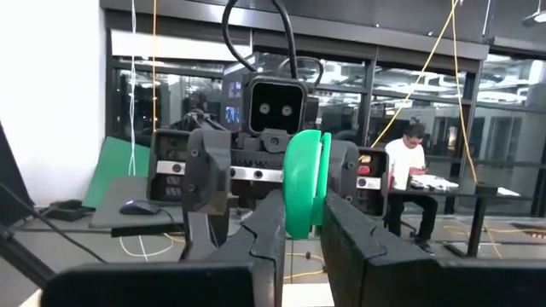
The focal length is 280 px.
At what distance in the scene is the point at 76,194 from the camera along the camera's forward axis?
3.31 m

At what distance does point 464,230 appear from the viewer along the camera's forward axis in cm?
348.5

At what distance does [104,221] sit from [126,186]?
1.376 ft

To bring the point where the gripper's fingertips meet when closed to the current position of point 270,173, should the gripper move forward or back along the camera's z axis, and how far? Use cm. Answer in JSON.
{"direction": "forward", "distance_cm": 9.9}

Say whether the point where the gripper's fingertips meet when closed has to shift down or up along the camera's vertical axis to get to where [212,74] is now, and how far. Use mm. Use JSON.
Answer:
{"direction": "up", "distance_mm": 1047}

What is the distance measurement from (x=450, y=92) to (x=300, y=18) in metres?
2.31

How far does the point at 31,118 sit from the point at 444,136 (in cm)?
515.9

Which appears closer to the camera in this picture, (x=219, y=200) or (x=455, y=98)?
(x=219, y=200)

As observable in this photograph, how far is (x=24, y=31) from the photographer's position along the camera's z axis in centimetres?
286.0

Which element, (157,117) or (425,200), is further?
(157,117)

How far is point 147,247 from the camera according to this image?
260.7 centimetres

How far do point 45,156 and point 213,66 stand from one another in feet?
7.30

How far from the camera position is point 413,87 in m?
3.72

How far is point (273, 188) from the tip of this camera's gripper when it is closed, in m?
0.10

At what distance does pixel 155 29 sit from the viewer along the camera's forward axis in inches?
133.52

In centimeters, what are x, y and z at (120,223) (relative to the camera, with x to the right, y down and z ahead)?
(-50.6, 22.3, 88.1)

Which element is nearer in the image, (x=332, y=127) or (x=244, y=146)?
(x=244, y=146)

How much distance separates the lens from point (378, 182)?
8.41 inches

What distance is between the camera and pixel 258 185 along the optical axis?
0.21 meters

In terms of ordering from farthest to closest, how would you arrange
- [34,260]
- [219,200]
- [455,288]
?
[34,260]
[219,200]
[455,288]

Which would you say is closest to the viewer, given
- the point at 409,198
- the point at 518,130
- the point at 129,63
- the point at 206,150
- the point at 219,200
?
the point at 219,200

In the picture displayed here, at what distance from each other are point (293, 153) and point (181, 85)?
3790 millimetres

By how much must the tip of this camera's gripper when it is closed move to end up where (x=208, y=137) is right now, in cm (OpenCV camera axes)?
(-5.8, -3.0, 8.1)

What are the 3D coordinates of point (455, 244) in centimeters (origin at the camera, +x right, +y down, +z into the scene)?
(202.2, 102.9, 310.4)

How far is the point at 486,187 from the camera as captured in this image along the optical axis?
8.128 feet

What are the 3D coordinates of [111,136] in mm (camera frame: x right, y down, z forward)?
(-2117, -215, 3481)

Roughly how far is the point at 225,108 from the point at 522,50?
176.20 inches
